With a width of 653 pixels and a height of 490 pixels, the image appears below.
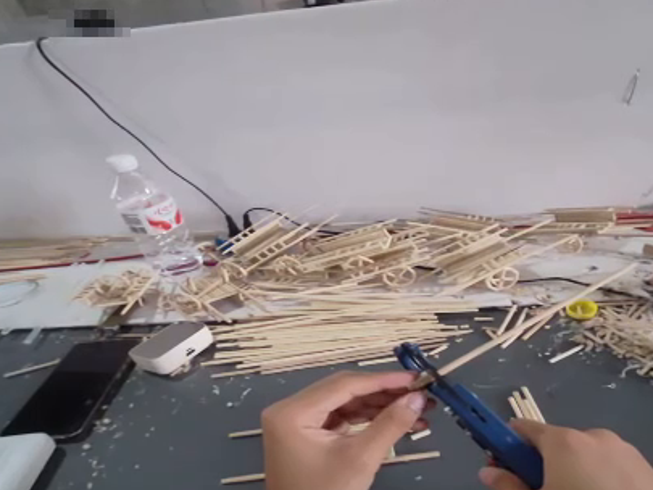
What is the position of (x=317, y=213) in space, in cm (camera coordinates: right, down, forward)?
(-1.1, -6.5, 84.5)

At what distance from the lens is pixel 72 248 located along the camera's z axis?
3.164 ft

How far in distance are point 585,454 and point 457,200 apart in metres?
0.625

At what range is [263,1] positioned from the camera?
3.851 m

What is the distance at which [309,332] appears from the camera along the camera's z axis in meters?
0.563

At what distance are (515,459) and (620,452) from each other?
0.054 m

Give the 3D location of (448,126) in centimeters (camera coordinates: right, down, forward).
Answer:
(17.3, -21.7, 72.3)

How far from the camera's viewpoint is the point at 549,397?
429 millimetres

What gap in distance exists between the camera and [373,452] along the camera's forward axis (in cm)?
26.2

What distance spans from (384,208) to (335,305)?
0.299 m

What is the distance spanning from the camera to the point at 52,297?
0.767 metres

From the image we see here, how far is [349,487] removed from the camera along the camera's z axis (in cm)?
25.8

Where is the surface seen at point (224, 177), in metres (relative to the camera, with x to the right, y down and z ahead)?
(-0.149, -0.132, 0.806)

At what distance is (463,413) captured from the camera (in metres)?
0.275

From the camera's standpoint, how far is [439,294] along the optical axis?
0.606 meters
